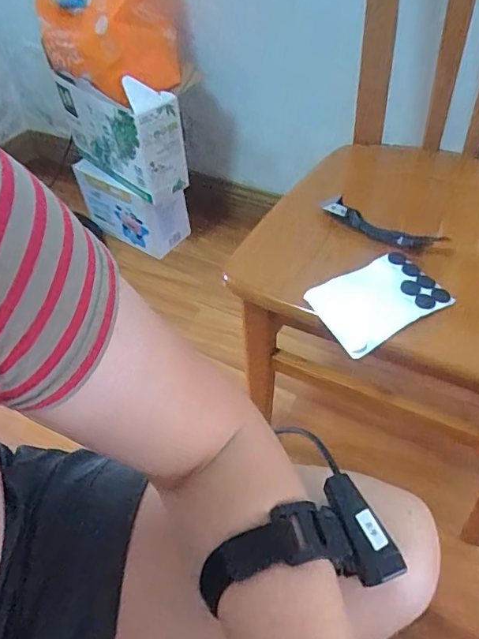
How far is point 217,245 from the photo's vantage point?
1.379 meters

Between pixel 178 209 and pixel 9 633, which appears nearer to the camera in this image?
pixel 9 633

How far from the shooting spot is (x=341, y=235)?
68.5cm

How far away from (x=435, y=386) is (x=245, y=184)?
2.867 ft

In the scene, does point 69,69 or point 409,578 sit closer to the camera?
point 409,578

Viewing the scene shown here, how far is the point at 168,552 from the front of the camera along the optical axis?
0.376m

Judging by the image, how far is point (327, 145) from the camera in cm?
111.2

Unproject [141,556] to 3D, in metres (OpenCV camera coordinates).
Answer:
(-0.073, 0.177, 0.379)

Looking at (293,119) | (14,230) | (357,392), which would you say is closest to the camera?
(14,230)

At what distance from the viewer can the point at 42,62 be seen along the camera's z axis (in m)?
1.260

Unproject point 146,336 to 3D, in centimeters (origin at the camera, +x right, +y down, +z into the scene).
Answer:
(-5.6, 1.0, 30.4)

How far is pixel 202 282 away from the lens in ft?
4.200

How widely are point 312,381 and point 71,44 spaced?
32.78 inches

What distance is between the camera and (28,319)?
0.760 ft

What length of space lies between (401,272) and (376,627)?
14.55 inches

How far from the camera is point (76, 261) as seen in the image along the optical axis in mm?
250

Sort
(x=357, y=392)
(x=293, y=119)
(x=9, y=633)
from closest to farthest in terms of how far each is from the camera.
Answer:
(x=9, y=633)
(x=357, y=392)
(x=293, y=119)

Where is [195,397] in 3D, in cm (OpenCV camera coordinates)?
(-2.9, 5.0, 32.7)

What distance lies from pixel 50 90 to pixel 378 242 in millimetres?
978

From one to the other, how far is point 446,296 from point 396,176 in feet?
0.933

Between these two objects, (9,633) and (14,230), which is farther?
(9,633)

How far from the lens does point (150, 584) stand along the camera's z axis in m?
0.377

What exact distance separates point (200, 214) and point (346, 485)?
125.4cm
